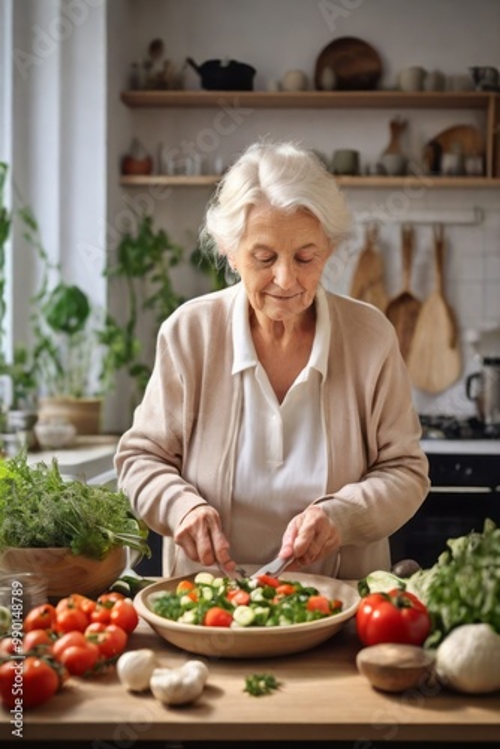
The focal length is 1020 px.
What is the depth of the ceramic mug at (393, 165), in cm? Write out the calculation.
Edges: (380, 164), (406, 164)
Physical size ≈ 11.0 cm
Size in pixels = 406 - 380 = 26 px
Distance from the camera = focal length · physical size / size in pixels = 1020 · 11.0 / 26 = 431.5 cm
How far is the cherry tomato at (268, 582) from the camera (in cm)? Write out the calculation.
Edges: (257, 580), (280, 583)
Physical size ≈ 3.5 cm
Size in pixels = √((280 - 257)² + (583 - 580)²) = 23 px
Distance from the camera = focal length · physical size / size in pixels = 1020 · 3.5 / 23 = 155.2 cm
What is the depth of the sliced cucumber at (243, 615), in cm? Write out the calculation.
Edges: (232, 616), (255, 616)
Physical size ≈ 3.1 cm
Size in pixels = 255 - 232 = 23 px
Distance from the camera = focal length · physical size / size in pixels = 1020 · 3.1 / 23 = 137.5 cm
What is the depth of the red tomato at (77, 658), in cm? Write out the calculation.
Edges: (59, 658), (100, 658)
Physical size ≈ 5.3 cm
Size in pixels = 100 - 59 = 41 px
Distance from the camera = focal length · physical size / size in pixels = 1020 · 5.3 / 41 = 131.9 cm
